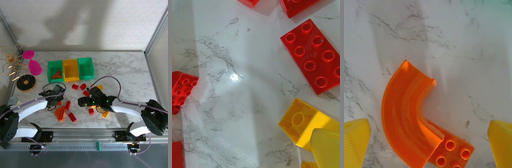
Input: To grab the yellow brick at x=307, y=124, do I steer left or right? Use a full sentence.
Output: The yellow brick at x=307, y=124 is positioned to the gripper's right.
Input: What's the approach-axis offset to the yellow brick at x=307, y=124 from the fingertips? Use a full sentence.
Output: The yellow brick at x=307, y=124 lies ahead of the gripper tips, along the gripper axis, by 19 millimeters.
